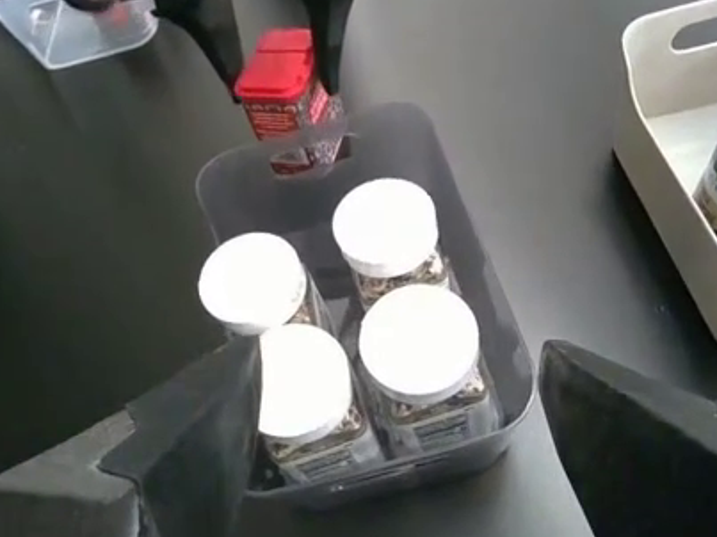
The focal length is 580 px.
Prompt: Need the farther of the white tray located at (x=678, y=102) and the point at (x=385, y=425) from the camera.
Response: The white tray located at (x=678, y=102)

Prompt: From the point at (x=385, y=425), how far is the white tray located at (x=678, y=102)? Answer in centimetres. A rough figure will do.
Response: 30 cm

Prompt: Can you tell if the point at (x=127, y=127) is more than 75 cm away from the camera? Yes or no?
Response: No

Prompt: Need depth of the point at (x=2, y=80) from the camera. Answer in centimetres. A rough figure will do.
Response: 58 cm

Prompt: Calculate the distance from the point at (x=13, y=105) to the point at (x=157, y=320). Answer in centimetres. A rough figure will do.
Response: 33 cm

